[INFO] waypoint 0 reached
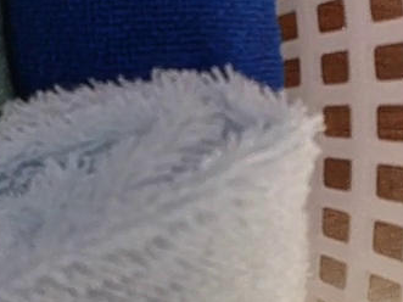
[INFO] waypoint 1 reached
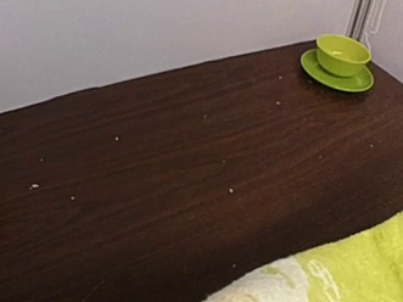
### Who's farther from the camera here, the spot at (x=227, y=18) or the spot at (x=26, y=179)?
spot at (x=227, y=18)

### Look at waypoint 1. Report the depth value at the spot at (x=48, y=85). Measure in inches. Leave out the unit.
24.1

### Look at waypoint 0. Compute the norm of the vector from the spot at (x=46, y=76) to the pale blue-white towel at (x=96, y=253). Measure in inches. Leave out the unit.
1.3

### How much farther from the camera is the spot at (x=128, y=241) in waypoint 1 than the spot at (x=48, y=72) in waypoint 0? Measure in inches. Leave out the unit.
15.1

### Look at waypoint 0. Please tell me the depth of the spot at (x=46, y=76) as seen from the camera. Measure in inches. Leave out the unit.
2.6

